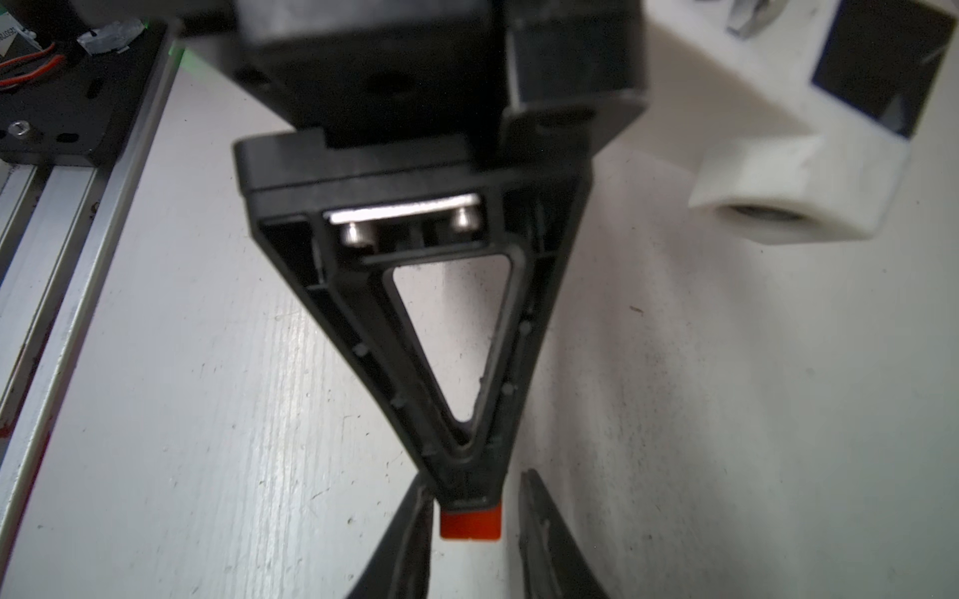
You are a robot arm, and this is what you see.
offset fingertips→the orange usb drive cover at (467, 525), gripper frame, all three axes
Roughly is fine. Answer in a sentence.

That's 0 centimeters left, 0 centimeters down and 1 centimeter back.

